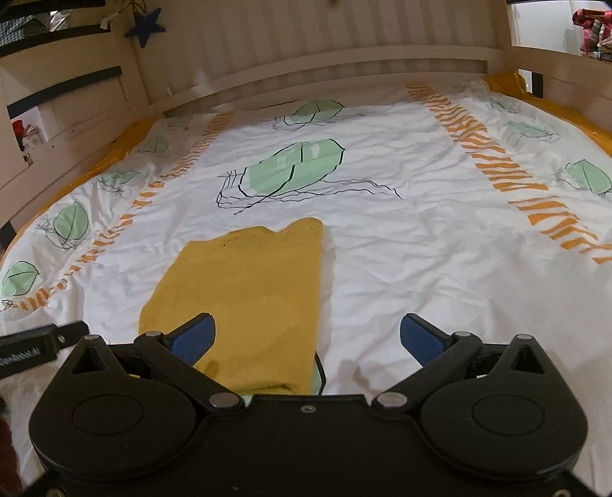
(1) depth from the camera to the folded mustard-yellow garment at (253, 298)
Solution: Roughly 25.6 centimetres from the viewpoint.
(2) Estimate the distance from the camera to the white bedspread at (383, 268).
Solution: Roughly 27.7 centimetres.
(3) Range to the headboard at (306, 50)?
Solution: Maybe 103.5 centimetres.
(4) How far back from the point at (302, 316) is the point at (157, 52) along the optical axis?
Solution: Roughly 79.9 centimetres farther from the camera.
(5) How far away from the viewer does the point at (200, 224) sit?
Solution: The camera is 47.4 centimetres from the point at (200, 224).
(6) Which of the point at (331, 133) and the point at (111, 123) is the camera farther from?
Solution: The point at (111, 123), by depth.
